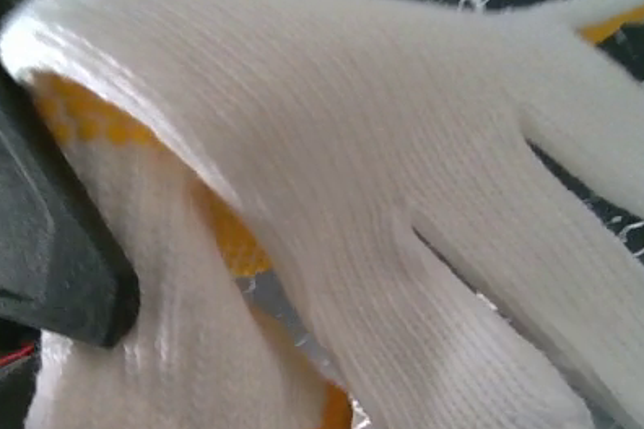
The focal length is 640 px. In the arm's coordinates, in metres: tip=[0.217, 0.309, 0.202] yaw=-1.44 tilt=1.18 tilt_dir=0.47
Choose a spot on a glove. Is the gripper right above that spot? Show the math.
Glove: pixel (352, 122)
Where the gripper would land: (488, 394)
Offset right in the picture ~ 0.056 m, after correcting for the viewing angle (in raw pixels, the point is left of the landing spot)
Offset up in the picture ~ 0.029 m
Picture right, in the arm's axes = (cos(yaw), sin(yaw)) = (cos(-1.44), sin(-1.44)) = (0.130, -0.991)
Picture up, in the arm's axes = (-sin(yaw), cos(yaw)) = (0.991, 0.130)
Move = offset right * picture right + offset up * picture up = 0.056 * (0.130, -0.991) + 0.029 * (0.991, 0.130) = (0.036, -0.052) m
Goal = tip + move = (0.217, 0.309) + (0.036, -0.052) = (0.253, 0.257) m
Length of the move = sqrt(0.036**2 + (-0.052)**2) = 0.063 m
Lined up (within 0.02 m)? 0.063 >= 0.02, so no
